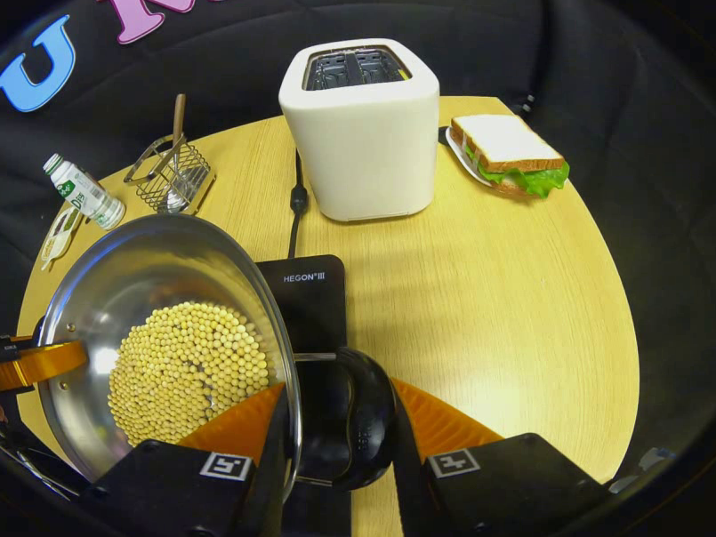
Can you tell how far the cooktop is from the camera? Report lengths in metres. A rough figure will do.
About 0.22 m from the camera.

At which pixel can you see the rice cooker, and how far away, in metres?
I'd need a view that shows the rice cooker, and this one doesn't.

What's the depth of the white toaster in this frame? Report lengths in metres. A rough figure will do.
Looks like 0.19 m.

